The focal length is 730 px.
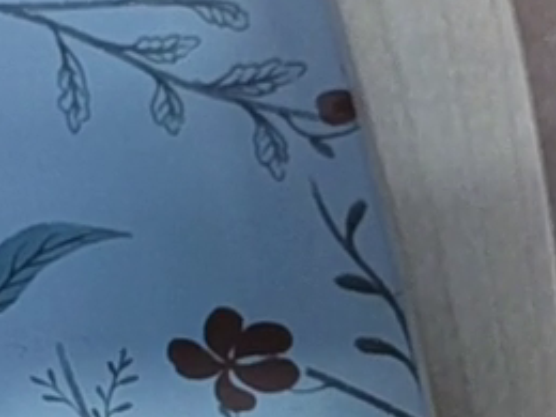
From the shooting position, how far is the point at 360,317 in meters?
0.111

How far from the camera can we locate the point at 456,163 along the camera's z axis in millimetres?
76

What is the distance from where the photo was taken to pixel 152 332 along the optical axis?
0.112 meters

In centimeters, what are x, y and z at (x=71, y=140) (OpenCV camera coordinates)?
(-3.0, -1.0, 10.3)

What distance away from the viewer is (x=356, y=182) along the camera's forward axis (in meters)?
0.105

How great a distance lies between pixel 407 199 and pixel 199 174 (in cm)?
3.7

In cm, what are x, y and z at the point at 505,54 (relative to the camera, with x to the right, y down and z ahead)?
(2.4, -1.6, 7.2)

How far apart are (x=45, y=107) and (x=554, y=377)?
7.9cm

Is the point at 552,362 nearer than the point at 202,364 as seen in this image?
Yes

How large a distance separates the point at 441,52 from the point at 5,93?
0.207 feet

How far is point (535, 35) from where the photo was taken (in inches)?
3.30

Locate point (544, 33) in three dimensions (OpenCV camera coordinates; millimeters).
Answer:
(33, -22, 84)

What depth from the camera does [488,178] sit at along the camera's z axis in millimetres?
77

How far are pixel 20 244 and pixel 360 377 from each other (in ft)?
0.189

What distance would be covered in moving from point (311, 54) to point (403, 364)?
0.051 m

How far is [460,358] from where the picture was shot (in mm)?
85

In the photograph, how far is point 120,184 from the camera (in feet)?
0.344

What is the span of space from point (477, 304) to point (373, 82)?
0.094 feet

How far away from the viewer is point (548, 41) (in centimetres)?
8.4

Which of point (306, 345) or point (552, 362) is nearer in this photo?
point (552, 362)

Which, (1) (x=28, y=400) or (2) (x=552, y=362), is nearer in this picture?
(2) (x=552, y=362)
